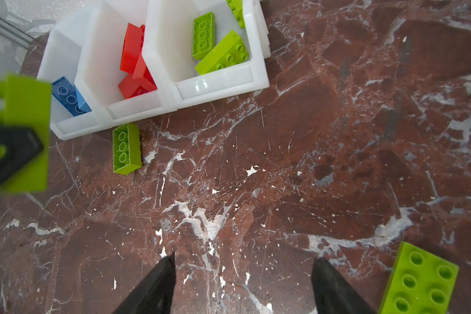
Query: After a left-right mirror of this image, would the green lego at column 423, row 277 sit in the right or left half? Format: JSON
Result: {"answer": "left"}
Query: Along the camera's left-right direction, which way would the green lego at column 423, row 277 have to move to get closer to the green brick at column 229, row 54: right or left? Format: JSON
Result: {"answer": "left"}
